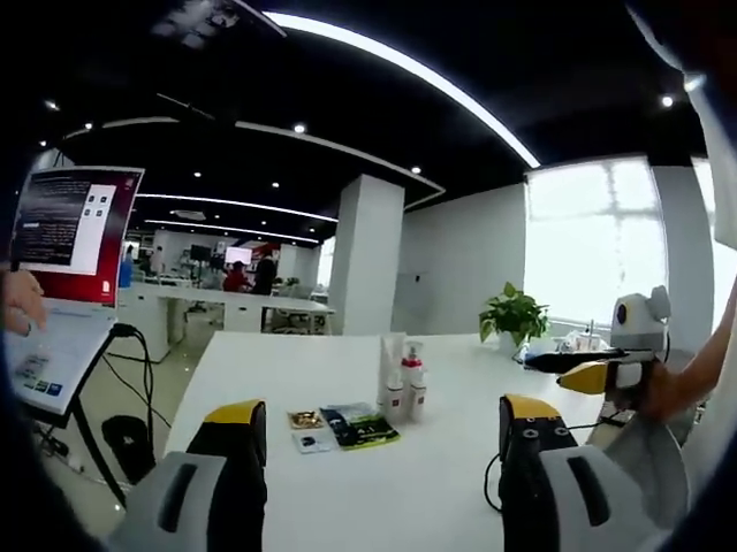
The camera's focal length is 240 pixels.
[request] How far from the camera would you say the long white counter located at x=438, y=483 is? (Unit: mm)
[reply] 257
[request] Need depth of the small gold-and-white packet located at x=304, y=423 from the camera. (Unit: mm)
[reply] 388
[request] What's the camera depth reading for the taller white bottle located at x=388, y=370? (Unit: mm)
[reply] 459
